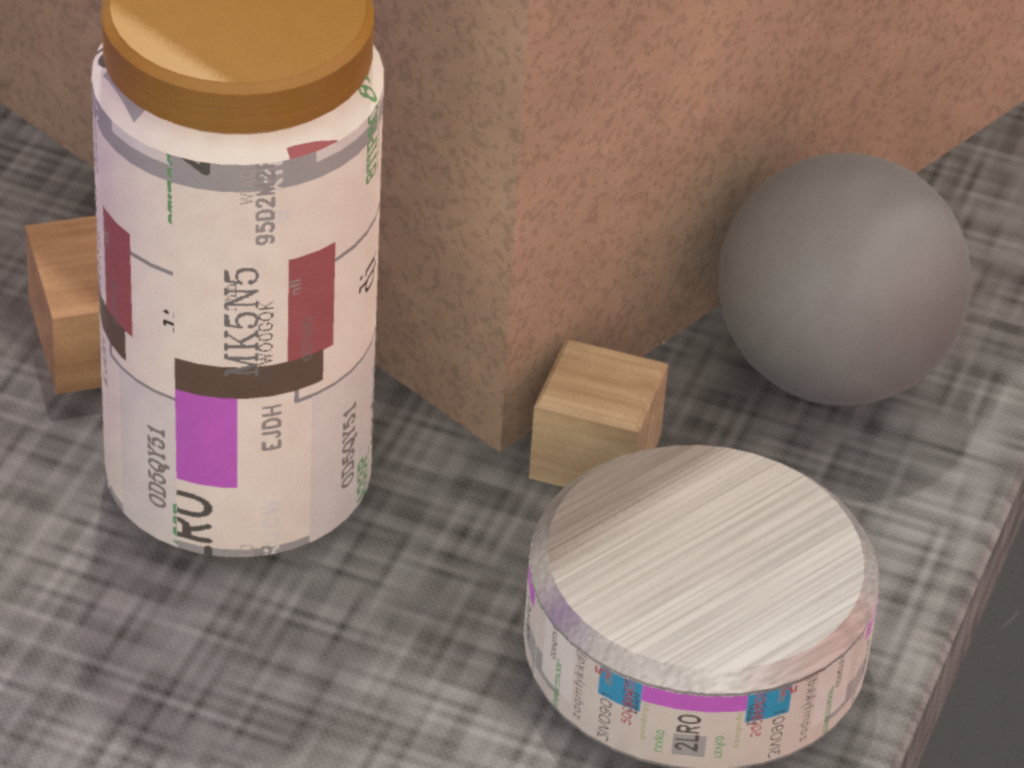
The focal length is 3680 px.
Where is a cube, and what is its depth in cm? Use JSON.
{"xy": [595, 411], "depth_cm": 93.7}
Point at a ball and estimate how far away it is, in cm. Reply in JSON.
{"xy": [844, 279], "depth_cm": 93.8}
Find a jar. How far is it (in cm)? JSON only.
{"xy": [237, 265], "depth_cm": 85.8}
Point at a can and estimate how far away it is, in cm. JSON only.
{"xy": [700, 607], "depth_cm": 87.6}
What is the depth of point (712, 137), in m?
0.963
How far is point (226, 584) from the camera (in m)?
0.923
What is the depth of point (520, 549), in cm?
93.8
